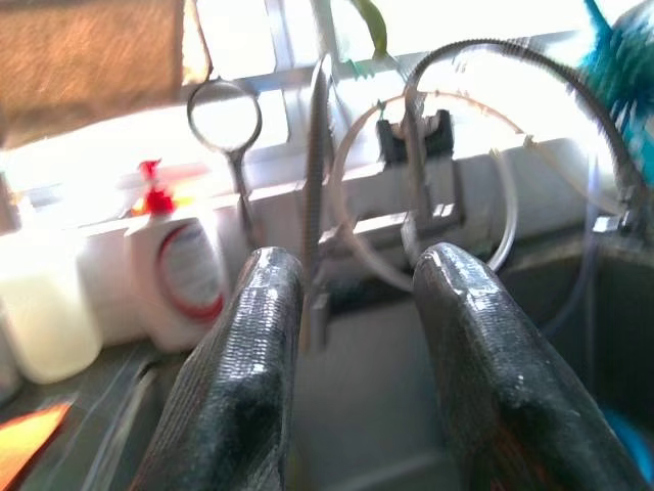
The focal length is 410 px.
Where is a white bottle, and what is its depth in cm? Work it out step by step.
Position in the image: (178, 271)
Edges: (127, 264), (219, 244)
Span in pixels = sqrt((219 - 127)**2 + (264 - 244)**2) = 94 px
Real span ~ 9.0 cm
Depth = focal length * real span / span in pixels = 410 * 9.0 / 94 = 39.3 cm
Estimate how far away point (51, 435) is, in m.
0.296
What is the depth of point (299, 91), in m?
0.474
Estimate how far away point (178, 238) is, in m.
0.389
